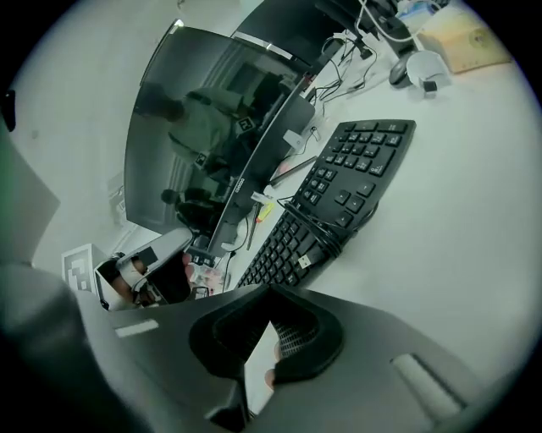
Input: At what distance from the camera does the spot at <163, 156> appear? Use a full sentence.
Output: In this image, the depth of the spot at <163, 156> is roughly 0.253 metres.
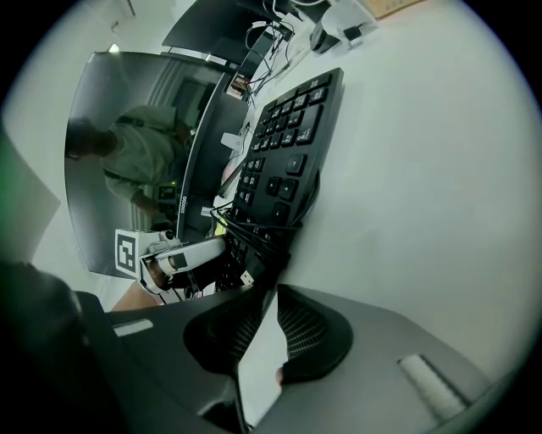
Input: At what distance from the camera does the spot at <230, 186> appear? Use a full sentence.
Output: In this image, the depth of the spot at <230, 186> is roughly 0.302 metres.
